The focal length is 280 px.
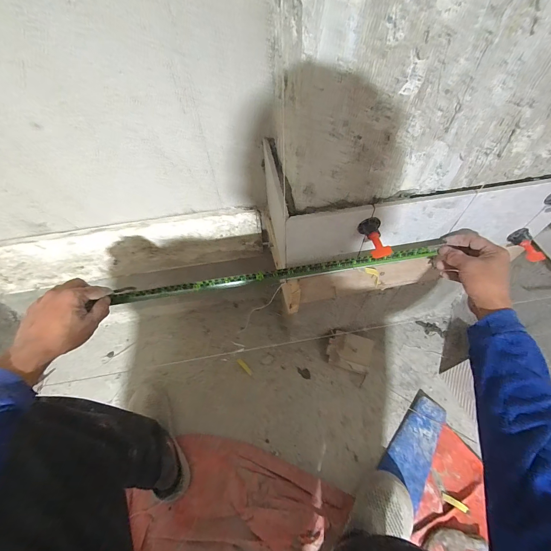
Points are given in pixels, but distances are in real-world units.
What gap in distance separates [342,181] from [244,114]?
208mm

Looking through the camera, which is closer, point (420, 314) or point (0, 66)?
point (0, 66)

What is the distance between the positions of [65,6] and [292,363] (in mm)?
774

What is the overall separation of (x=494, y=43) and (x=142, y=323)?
96.1cm

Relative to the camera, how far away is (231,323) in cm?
90.9

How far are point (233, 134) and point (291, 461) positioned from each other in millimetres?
712

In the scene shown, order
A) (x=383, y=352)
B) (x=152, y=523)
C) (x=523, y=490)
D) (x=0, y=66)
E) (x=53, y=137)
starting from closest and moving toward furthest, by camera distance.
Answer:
(x=523, y=490) < (x=0, y=66) < (x=53, y=137) < (x=152, y=523) < (x=383, y=352)

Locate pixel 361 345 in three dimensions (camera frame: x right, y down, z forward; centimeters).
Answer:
(22.9, 18.6, 75.2)

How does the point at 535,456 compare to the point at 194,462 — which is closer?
the point at 535,456

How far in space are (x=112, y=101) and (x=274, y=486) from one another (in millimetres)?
797

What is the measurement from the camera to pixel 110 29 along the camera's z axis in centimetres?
33.9

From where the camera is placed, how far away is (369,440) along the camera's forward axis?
67.7 centimetres

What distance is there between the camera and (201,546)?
0.58 m

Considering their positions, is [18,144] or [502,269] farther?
[18,144]

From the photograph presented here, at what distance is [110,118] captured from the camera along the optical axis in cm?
41.7

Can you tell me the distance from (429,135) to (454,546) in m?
0.76

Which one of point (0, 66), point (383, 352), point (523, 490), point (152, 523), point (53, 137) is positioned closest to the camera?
point (523, 490)

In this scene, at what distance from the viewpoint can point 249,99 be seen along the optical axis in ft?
1.43

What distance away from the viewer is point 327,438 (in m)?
0.69

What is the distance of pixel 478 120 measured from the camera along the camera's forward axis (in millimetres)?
326

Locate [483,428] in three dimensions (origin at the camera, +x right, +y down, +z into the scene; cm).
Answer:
(24.7, 18.1, 33.4)

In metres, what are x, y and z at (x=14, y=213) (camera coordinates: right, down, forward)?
(-0.504, -0.120, 0.544)

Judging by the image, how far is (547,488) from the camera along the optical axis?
0.26 metres
